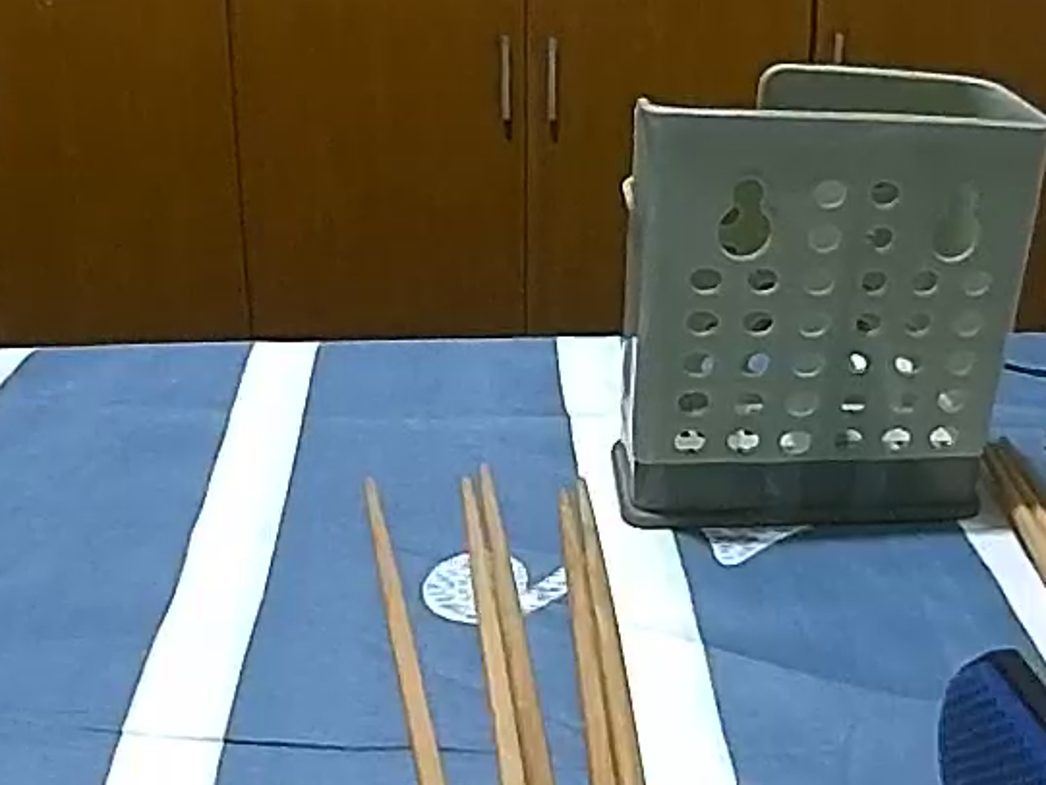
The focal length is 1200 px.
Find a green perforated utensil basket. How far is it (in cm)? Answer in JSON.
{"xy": [832, 248], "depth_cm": 35.2}
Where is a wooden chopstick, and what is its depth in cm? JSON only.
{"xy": [403, 640], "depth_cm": 33.9}
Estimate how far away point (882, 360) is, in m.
0.37
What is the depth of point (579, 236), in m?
1.60
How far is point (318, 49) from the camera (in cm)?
149.3
